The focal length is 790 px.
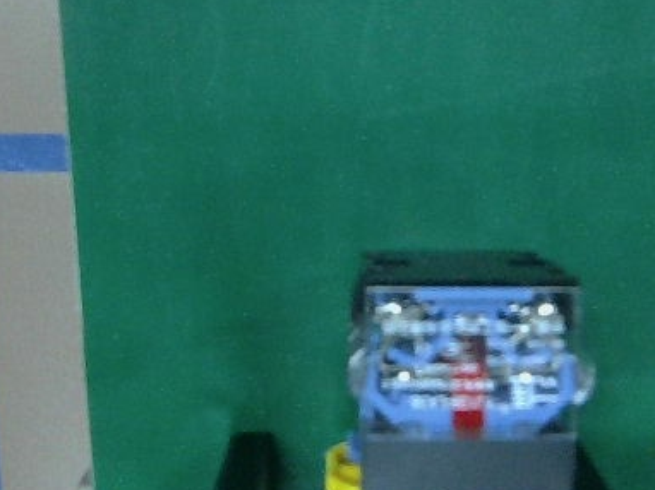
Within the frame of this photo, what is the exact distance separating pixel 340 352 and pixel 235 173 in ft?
0.124

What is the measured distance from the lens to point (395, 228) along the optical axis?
5.60 inches

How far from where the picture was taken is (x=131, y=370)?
0.147 meters

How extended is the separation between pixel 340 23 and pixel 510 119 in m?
0.034

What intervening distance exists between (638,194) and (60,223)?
0.480 feet

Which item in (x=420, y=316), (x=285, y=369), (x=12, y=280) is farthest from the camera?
(x=12, y=280)

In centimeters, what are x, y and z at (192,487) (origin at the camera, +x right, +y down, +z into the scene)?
(-2.5, 4.5, 15.3)

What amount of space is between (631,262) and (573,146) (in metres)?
0.024

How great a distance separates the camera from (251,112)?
13.8 cm

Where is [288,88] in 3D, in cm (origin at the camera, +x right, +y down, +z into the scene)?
(-0.7, -2.7, 13.7)

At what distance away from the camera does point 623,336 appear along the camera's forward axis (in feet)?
0.480

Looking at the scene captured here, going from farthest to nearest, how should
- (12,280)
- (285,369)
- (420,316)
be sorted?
(12,280)
(285,369)
(420,316)

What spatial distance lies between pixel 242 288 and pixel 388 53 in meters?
0.049

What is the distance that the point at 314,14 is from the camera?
13.4 centimetres

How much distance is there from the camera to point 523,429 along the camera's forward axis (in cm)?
12.5

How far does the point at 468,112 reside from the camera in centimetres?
13.8

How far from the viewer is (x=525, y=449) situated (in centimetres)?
12.5

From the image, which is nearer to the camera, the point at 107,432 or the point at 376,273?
the point at 376,273

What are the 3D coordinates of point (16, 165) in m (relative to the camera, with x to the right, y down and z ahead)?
(-0.082, -0.021, 0.209)

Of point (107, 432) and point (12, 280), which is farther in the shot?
point (12, 280)

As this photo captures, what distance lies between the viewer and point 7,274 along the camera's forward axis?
0.216m
